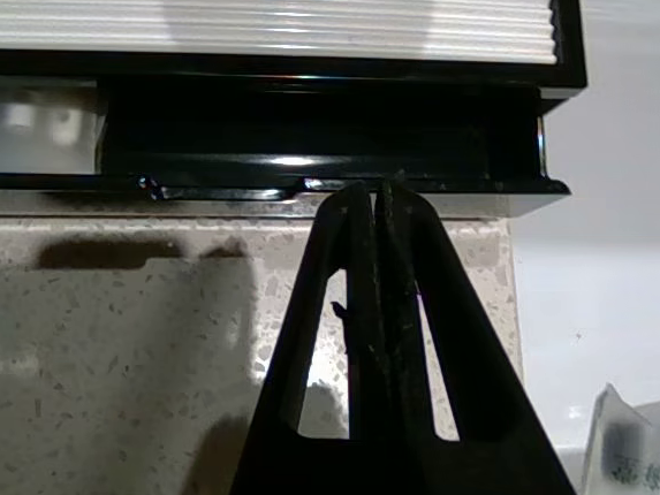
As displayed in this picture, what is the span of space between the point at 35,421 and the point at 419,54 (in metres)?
0.17

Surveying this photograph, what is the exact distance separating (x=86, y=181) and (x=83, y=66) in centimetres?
3.2

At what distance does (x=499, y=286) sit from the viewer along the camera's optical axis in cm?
28.2

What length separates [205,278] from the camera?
0.877 ft

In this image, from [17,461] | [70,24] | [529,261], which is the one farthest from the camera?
[529,261]

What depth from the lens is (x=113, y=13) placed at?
209 mm

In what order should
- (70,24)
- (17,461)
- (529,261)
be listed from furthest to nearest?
(529,261) > (17,461) > (70,24)

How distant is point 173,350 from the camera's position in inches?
10.29

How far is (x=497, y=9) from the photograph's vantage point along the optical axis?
22.8 cm

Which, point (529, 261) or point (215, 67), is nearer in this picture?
point (215, 67)

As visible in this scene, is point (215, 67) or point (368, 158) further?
point (368, 158)

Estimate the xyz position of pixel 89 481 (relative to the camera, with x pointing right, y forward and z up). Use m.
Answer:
(-0.081, 0.250, -0.078)

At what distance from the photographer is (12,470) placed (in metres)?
0.25

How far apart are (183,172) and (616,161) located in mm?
267

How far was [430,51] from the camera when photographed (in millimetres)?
221

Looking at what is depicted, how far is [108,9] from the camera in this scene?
20.9 cm

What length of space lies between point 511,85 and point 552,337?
0.679 feet

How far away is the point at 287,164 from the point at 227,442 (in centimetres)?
9.9

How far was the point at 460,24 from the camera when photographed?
0.23 metres

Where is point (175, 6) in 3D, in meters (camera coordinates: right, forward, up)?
(-0.044, 0.212, 0.068)

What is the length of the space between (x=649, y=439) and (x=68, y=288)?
0.689 feet

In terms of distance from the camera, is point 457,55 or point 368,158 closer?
point 457,55

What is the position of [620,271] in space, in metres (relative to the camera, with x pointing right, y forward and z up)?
(0.155, 0.404, -0.012)
